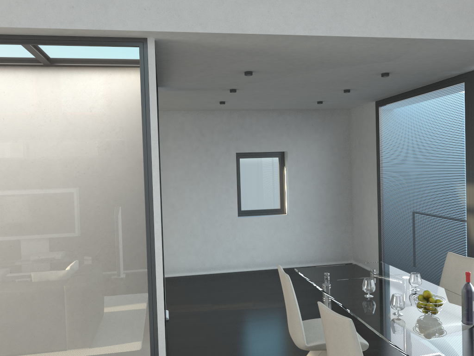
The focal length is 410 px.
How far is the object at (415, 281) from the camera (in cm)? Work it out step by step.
Opposite edges: (415, 272), (415, 291)
Actual size ≈ 15.0 cm
Size in the image = 291 - 272 = 19 px
Depth = focal length * actual size / size in the image = 410 * 15.0 / 19 = 323.7 cm
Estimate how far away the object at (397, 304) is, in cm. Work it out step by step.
Opposite edges: (397, 293), (397, 316)
Actual size ≈ 15.4 cm
Size in the image = 316 - 293 = 23 px
Depth = focal length * actual size / size in the image = 410 * 15.4 / 23 = 274.5 cm
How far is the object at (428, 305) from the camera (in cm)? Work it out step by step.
Opposite edges: (413, 298), (445, 299)
Actual size ≈ 21.8 cm
Size in the image = sqrt((445 - 413)^2 + (299 - 298)^2) = 32 px
Depth = focal length * actual size / size in the image = 410 * 21.8 / 32 = 279.3 cm
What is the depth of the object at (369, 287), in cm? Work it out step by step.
Opposite edges: (368, 277), (368, 297)
Actual size ≈ 15.7 cm
Size in the image = 297 - 277 = 20 px
Depth = focal length * actual size / size in the image = 410 * 15.7 / 20 = 321.9 cm
